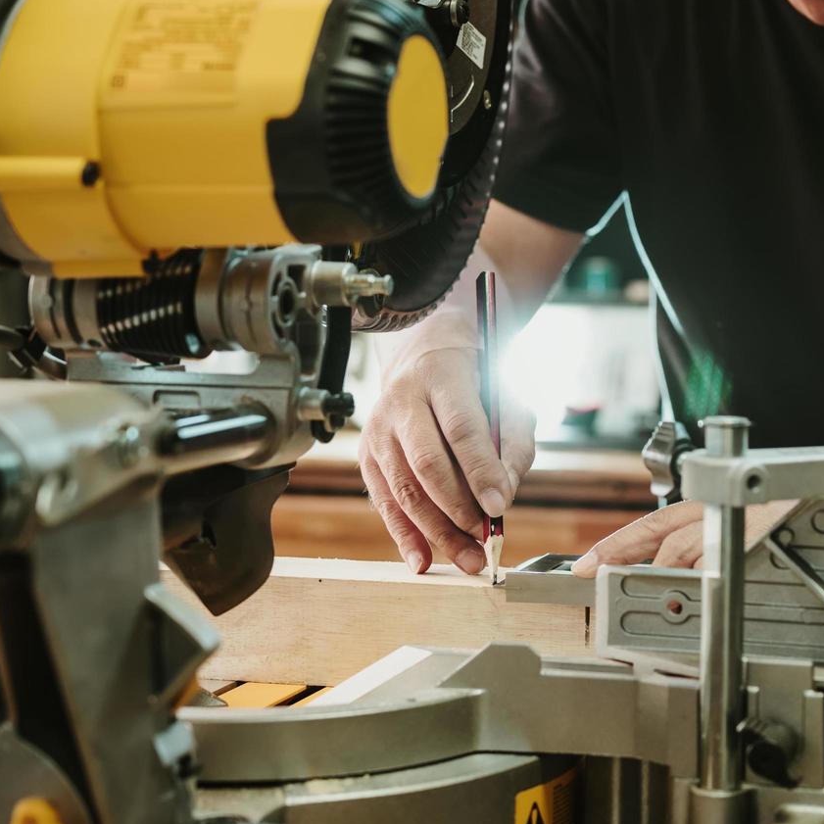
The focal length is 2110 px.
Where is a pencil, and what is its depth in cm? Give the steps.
Location: (489, 406)
Edges: (486, 270), (495, 582)
Span in pixels = sqrt((495 - 486)**2 + (582 - 270)**2) = 312 px
Physical span ~ 17.7 cm
Distance from the camera = focal length * physical span / span in pixels = 2110 * 17.7 / 312 = 119.7 cm
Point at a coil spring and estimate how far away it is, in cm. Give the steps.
Location: (152, 311)
Edges: (105, 343), (198, 276)
Span in pixels = sqrt((198 - 105)**2 + (343 - 276)**2) = 115 px
Physical span ~ 5.1 cm
Distance from the camera = focal length * physical span / span in pixels = 2110 * 5.1 / 115 = 93.6 cm
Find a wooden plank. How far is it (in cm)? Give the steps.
Location: (373, 620)
Edges: (175, 592), (587, 611)
Span in pixels = sqrt((587 - 175)**2 + (611 - 592)**2) = 412 px
Physical span ~ 24.3 cm
Distance from the camera = focal length * physical span / span in pixels = 2110 * 24.3 / 412 = 124.4 cm
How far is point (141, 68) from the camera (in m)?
0.86
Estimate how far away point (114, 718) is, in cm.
80.2
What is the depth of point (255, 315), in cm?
92.9
